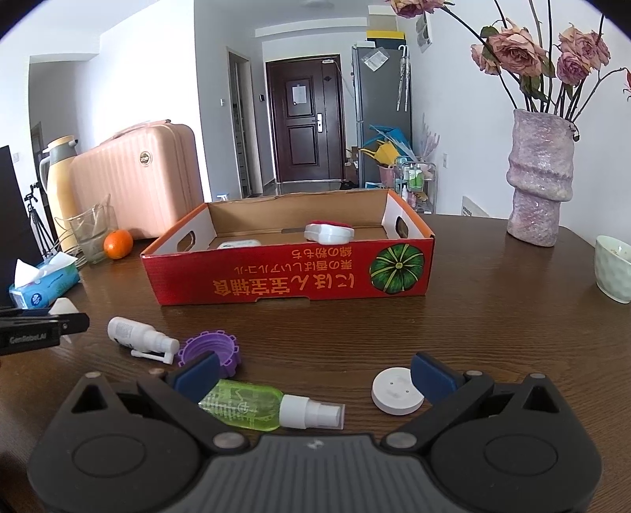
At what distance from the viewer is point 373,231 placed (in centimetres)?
48.9

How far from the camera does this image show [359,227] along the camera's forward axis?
0.507 metres

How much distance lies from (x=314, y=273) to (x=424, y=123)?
230.5 centimetres

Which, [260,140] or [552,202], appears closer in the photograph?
[552,202]

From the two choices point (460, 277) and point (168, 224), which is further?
point (168, 224)

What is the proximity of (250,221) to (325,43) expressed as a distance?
459.2cm

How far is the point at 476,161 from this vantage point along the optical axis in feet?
3.714

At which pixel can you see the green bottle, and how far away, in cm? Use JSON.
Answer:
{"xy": [245, 409], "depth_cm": 17.5}

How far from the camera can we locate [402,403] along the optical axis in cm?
18.9

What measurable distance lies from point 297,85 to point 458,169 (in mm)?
3671

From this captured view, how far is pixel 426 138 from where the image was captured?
200.7 centimetres

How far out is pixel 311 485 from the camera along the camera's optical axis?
4.3 cm

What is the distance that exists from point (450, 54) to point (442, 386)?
1.826 metres

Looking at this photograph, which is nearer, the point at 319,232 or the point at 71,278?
the point at 319,232

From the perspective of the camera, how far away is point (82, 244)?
46.6cm

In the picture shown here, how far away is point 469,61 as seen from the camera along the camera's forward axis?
3.080 ft

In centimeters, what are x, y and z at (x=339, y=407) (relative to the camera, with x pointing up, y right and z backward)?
(-7.9, 1.5, -17.8)

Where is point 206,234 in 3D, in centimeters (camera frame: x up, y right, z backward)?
(8.7, -19.1, -48.2)

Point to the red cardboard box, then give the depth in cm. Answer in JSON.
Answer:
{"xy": [288, 276], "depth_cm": 30.6}
